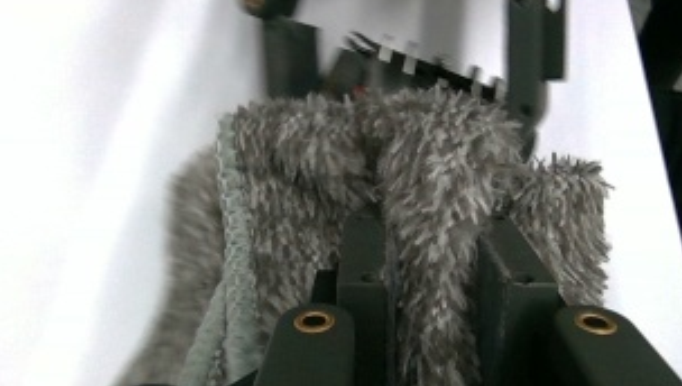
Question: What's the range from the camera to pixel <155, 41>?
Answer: about 20.0 cm

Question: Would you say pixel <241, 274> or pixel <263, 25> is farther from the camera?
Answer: pixel <263, 25>

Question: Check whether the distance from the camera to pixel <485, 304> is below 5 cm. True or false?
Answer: false

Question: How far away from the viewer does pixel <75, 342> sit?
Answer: about 15.2 cm

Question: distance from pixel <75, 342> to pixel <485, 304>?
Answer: about 13.1 cm

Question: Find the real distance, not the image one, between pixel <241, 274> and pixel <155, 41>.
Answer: about 13.8 cm

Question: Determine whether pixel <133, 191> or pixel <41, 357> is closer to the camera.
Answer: pixel <41, 357>

